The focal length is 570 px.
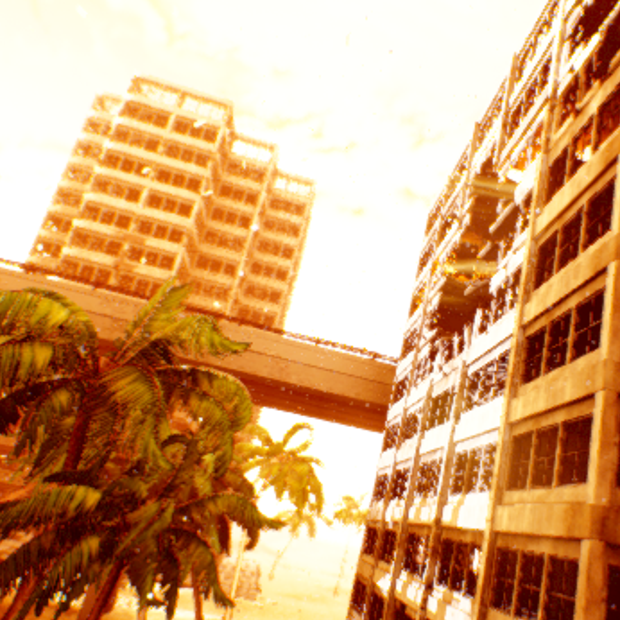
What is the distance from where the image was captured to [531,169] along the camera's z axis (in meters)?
19.4

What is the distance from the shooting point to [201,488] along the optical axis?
30.6 m

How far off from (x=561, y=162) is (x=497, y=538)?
1252 centimetres

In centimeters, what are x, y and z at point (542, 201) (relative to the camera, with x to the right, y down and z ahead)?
(756, -346, 1796)

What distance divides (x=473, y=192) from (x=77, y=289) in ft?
83.7

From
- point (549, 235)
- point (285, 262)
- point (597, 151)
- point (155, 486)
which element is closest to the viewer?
point (597, 151)

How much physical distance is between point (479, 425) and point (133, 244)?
160 feet

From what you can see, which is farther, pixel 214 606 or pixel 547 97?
pixel 214 606

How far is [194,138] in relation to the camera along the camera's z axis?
212ft

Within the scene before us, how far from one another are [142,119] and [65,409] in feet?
202

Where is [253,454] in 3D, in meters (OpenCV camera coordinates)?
(-3.93, 10.89, 42.97)

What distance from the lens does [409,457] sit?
87.0ft

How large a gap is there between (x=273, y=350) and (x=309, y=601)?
108 ft

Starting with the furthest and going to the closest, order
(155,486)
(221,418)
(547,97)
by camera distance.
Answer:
(155,486), (547,97), (221,418)

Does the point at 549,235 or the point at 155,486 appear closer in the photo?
the point at 549,235

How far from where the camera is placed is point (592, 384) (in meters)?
11.3

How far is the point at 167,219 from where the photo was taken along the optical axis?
6112cm

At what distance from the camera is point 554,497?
11.8 meters

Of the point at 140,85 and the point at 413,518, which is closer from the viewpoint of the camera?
the point at 413,518

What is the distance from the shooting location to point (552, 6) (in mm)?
23085

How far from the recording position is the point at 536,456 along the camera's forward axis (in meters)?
13.5

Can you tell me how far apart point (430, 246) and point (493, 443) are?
22207 millimetres

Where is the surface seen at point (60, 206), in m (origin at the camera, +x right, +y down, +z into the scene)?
(-25.17, -10.17, 66.23)
